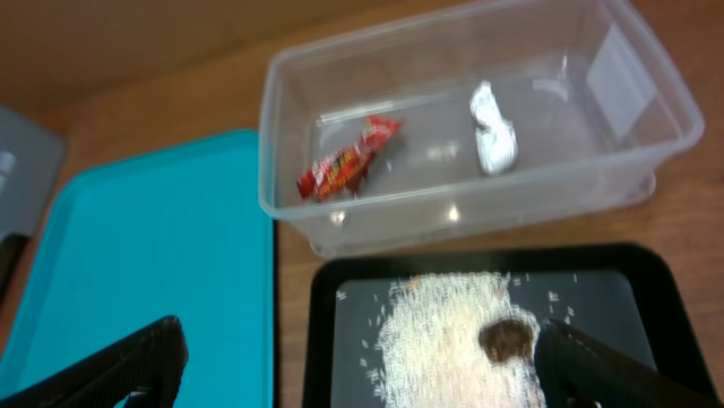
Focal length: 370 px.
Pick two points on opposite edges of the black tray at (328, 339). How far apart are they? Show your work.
True span ~ 27.6 cm
Edge pixels: (309, 325), (690, 325)
Span in pixels = 690 - 309 = 381 px
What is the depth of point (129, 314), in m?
0.389
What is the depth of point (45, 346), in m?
0.393
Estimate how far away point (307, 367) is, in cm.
28.7
